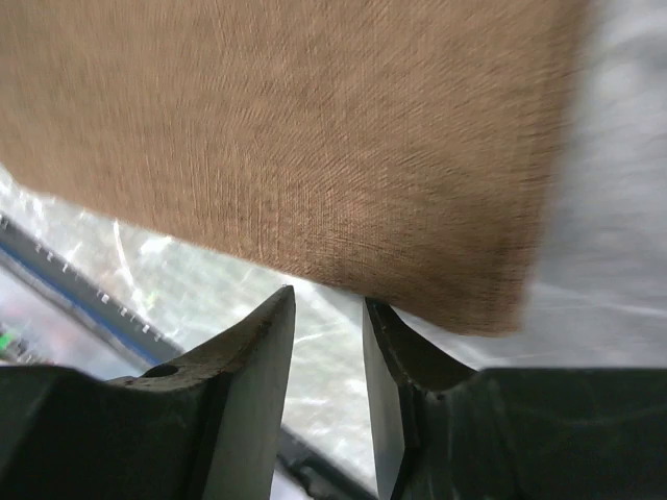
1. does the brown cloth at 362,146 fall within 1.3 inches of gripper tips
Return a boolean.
false
